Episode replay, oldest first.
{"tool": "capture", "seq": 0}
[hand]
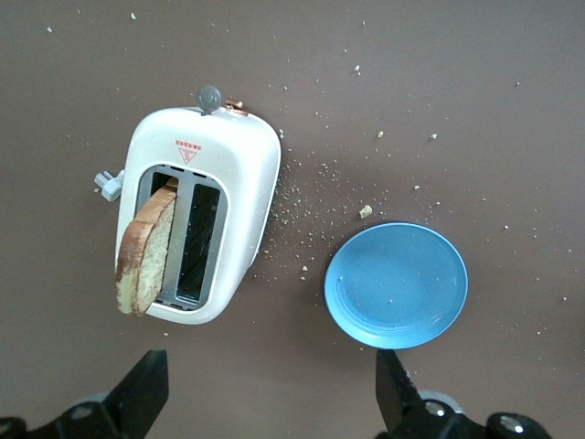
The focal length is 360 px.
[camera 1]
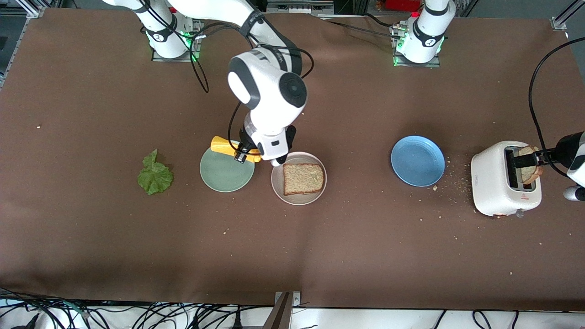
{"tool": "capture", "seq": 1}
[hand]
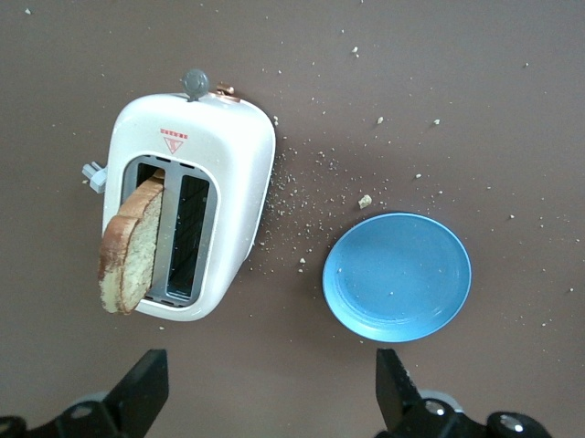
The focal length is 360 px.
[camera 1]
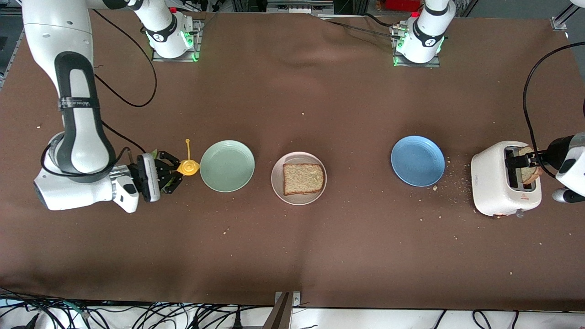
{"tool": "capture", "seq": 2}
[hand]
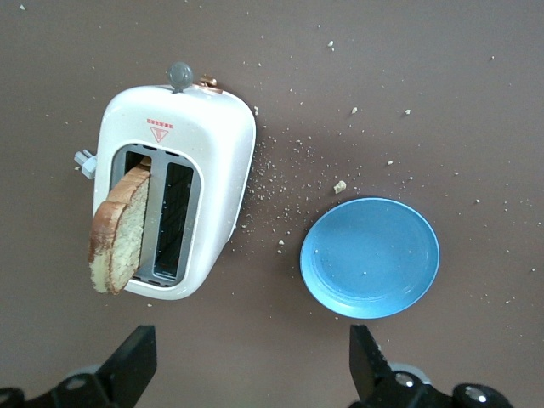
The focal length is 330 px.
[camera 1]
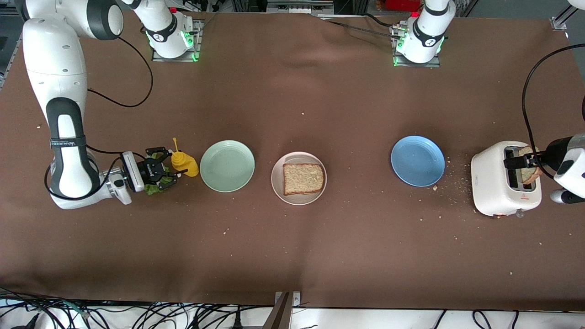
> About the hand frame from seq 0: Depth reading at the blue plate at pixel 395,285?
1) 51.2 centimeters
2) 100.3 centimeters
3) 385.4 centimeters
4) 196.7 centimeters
1) 51.2 centimeters
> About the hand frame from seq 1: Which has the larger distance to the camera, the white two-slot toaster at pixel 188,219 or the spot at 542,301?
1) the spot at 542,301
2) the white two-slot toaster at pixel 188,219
1) the spot at 542,301
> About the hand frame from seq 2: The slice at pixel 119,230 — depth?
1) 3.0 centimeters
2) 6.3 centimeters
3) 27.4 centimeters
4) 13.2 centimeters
3) 27.4 centimeters
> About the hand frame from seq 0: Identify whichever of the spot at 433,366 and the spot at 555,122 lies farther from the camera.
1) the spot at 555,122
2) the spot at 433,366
2) the spot at 433,366
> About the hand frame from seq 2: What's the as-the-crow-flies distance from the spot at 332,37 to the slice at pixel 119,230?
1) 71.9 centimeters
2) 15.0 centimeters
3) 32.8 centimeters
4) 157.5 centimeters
3) 32.8 centimeters
